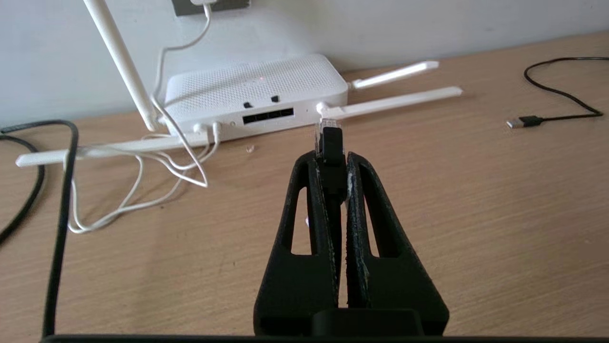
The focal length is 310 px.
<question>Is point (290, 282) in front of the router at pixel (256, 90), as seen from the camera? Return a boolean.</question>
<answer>True</answer>
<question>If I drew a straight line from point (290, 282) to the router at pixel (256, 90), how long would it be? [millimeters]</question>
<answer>294 mm.</answer>
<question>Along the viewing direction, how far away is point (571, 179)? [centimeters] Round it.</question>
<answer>26 cm.</answer>
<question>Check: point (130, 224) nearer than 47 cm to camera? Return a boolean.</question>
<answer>True</answer>
